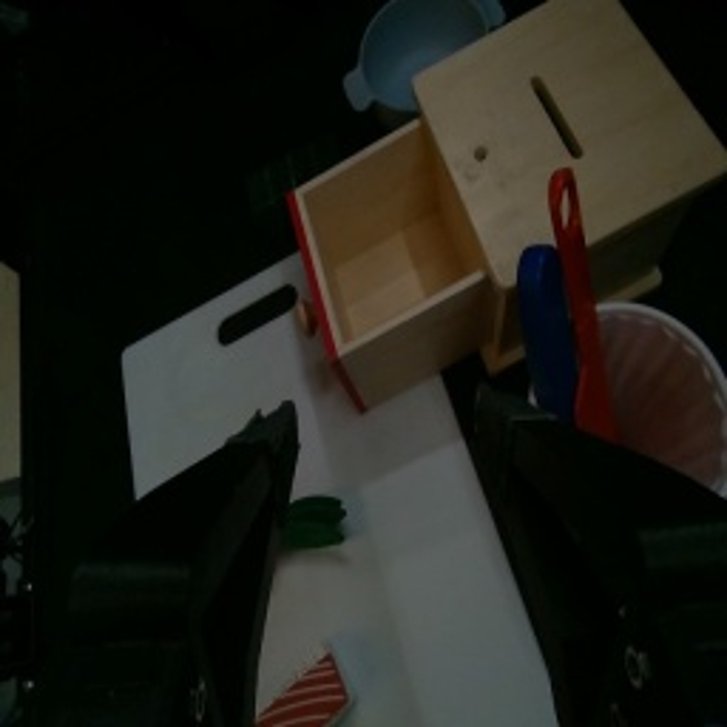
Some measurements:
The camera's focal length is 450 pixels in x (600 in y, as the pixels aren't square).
How far away does the white mat at x=203, y=401 sit from the point where this was shot? Use cm. Number only.

42.3

Give me the depth of pixel x=478, y=523. Use cm. Number only.

34.1

How much farther into the scene does pixel x=29, y=254 lie than pixel x=373, y=702? Use cm. Number only.

20.9

For this image, determine the depth of pixel x=580, y=97. Use cm. Number only.

30.1

